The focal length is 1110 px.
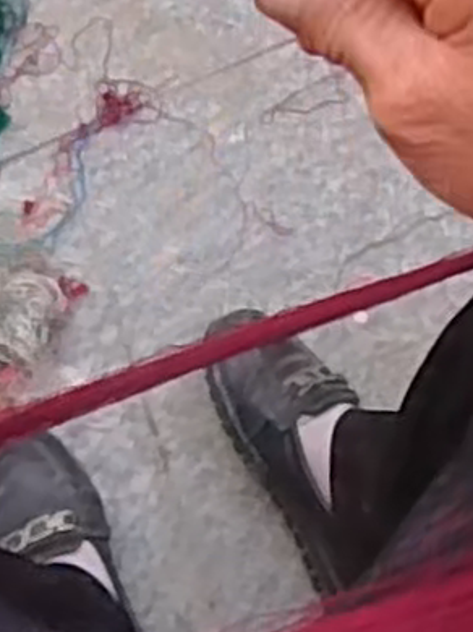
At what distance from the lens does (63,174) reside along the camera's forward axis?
2.787 ft

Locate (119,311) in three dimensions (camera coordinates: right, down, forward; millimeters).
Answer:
(-85, -4, 823)

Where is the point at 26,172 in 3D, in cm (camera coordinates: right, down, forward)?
(-15.9, -11.0, 85.2)

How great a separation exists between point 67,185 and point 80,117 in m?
0.057

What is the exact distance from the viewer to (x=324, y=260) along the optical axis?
830 mm

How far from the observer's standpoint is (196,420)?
0.800m

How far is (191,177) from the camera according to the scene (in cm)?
84.9

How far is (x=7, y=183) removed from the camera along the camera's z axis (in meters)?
0.848

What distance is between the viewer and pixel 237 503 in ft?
2.562

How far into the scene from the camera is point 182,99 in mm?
858

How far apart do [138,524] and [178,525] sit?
28 millimetres

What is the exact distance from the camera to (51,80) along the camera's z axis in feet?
2.840

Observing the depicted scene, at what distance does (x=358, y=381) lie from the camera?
0.800 metres

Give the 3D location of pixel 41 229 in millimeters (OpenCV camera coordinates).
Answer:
(-142, -65, 826)
